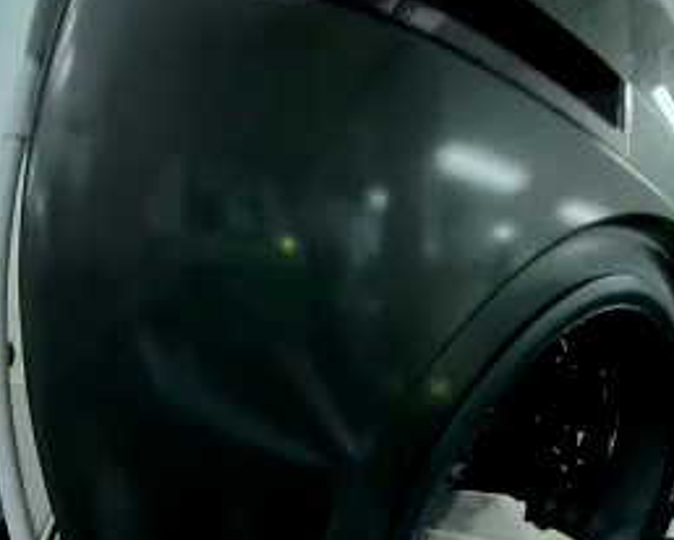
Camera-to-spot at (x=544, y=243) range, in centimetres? 15.2cm.
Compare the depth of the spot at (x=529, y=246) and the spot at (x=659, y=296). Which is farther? The spot at (x=659, y=296).
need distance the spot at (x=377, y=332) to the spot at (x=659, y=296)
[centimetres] 21.5cm.
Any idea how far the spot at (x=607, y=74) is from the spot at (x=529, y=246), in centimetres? 10.0cm.
